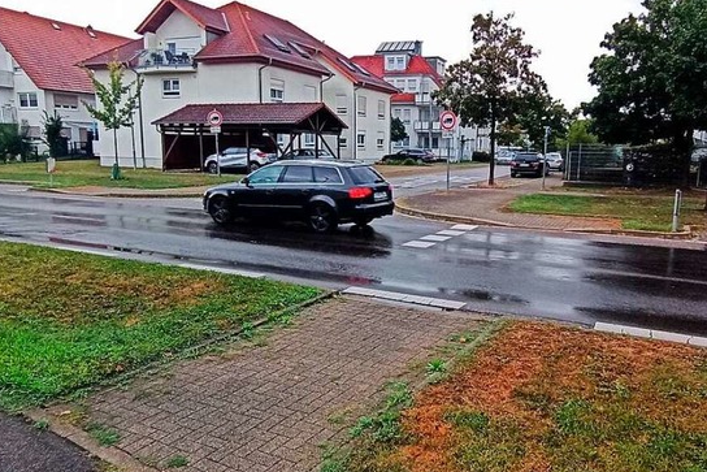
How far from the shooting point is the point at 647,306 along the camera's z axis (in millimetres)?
7806

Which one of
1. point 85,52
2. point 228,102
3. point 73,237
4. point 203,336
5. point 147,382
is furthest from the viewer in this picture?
point 85,52

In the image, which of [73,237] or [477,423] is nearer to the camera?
[477,423]

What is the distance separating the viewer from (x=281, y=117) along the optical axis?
3084 cm

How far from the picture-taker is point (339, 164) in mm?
13898

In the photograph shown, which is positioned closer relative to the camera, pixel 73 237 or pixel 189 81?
pixel 73 237

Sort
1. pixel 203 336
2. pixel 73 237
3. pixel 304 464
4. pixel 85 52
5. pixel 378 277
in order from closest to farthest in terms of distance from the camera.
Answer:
pixel 304 464, pixel 203 336, pixel 378 277, pixel 73 237, pixel 85 52

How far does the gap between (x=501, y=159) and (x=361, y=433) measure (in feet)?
211

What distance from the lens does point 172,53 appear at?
37.9m

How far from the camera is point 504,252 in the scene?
11.7 meters

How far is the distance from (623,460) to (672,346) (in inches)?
104

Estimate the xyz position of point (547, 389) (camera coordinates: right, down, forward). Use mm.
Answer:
(1470, 1160, 4655)

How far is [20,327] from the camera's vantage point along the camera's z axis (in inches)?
243

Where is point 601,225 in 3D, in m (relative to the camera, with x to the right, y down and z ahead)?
(6.13, -0.26, 15.31)

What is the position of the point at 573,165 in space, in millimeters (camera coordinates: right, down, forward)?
(10466, -3331, 29407)

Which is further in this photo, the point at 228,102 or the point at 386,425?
the point at 228,102

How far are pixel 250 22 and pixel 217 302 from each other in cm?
3696

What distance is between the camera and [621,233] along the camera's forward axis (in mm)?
14422

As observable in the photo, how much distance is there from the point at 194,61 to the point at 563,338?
115 feet

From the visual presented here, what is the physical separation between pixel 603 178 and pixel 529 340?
82.3ft

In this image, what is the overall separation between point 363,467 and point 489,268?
700cm

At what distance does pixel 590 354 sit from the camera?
216 inches

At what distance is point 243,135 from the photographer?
37856 mm
